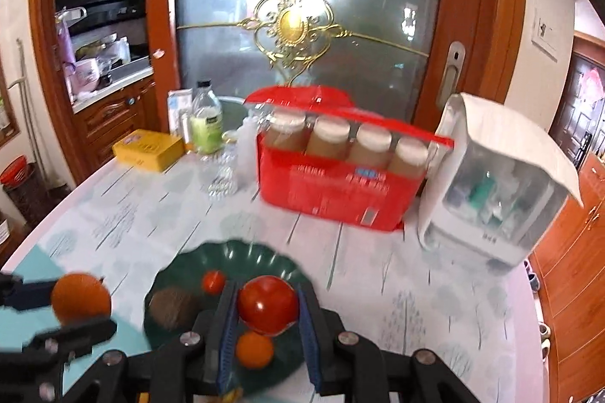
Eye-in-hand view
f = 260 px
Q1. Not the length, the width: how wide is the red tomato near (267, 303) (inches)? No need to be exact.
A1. Around 1 inch.

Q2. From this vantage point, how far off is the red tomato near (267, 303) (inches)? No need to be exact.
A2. Around 4 inches.

